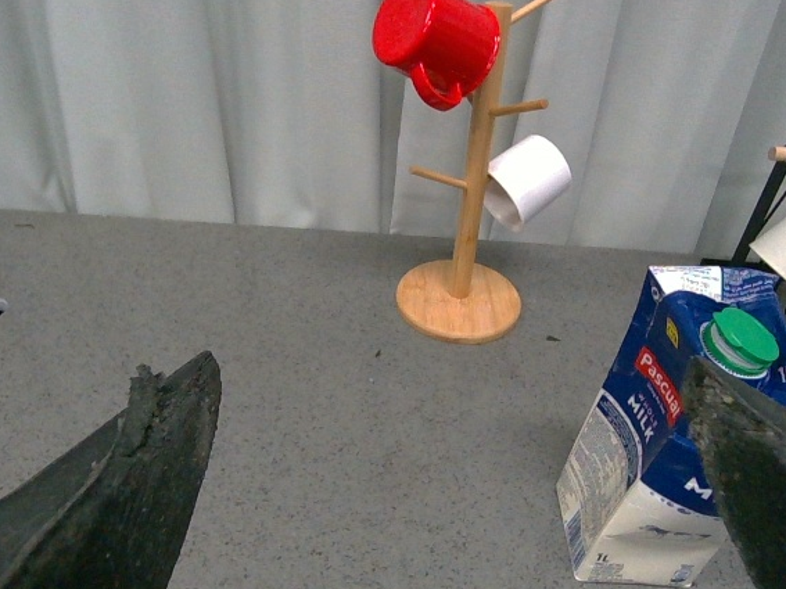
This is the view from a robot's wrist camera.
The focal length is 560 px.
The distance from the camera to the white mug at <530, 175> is 50cm.
